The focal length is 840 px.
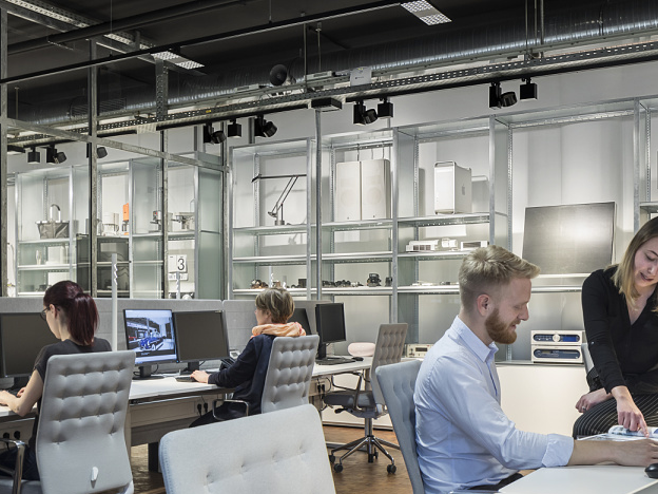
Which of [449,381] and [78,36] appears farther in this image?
[78,36]

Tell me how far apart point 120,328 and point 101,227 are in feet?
12.3

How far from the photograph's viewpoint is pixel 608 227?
7789 millimetres

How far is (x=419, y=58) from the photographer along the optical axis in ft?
24.1

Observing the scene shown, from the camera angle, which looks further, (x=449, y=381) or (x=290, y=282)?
(x=290, y=282)

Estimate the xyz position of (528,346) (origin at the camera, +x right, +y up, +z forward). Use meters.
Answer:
(1.97, -0.98, 8.31)

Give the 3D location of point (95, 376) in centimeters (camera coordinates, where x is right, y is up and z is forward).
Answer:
(-103, -57, 378)

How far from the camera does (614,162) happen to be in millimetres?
7947

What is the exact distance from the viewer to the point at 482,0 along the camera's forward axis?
7316mm

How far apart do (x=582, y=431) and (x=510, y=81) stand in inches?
238

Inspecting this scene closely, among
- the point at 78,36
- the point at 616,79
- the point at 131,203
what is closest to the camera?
the point at 78,36

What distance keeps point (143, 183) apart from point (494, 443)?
7784mm

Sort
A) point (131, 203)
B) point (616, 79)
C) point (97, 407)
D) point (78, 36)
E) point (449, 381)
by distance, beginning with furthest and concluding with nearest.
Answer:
point (131, 203), point (616, 79), point (78, 36), point (97, 407), point (449, 381)

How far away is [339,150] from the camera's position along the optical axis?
9648 millimetres

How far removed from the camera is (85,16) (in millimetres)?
8027

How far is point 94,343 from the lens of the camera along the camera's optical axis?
13.9ft

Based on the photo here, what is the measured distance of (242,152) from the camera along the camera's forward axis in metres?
9.98

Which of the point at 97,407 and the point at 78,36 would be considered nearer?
the point at 97,407

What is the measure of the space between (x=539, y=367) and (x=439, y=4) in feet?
11.2

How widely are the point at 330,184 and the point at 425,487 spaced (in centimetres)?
724

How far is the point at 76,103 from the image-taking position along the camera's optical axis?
27.2ft

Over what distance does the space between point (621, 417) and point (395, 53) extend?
18.1 feet

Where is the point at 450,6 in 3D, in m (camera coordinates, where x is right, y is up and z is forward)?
(1.10, 2.16, 7.49)
